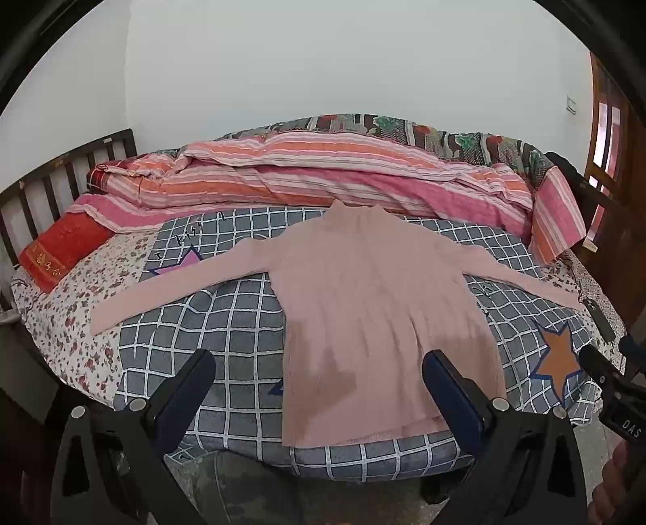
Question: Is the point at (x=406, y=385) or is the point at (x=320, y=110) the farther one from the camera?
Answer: The point at (x=320, y=110)

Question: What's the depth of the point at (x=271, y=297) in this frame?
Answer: 39.7 cm

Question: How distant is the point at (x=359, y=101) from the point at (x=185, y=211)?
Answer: 65.7 cm

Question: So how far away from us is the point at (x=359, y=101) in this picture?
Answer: 65.5 cm

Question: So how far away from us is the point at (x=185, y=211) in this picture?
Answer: 65.3 cm

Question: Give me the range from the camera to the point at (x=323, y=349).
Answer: 30.7 cm

